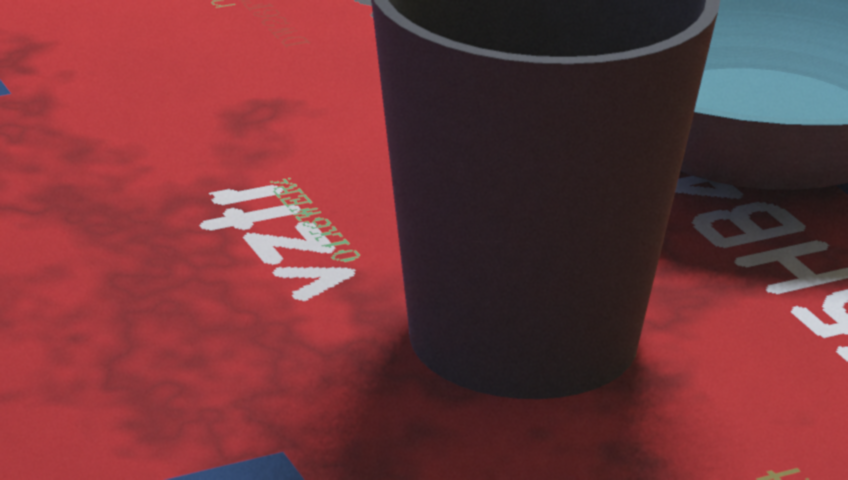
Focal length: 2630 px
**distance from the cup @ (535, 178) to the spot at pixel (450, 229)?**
1.0 inches.

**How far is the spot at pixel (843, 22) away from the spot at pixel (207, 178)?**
7.5 inches.

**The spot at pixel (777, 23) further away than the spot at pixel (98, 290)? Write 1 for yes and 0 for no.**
1

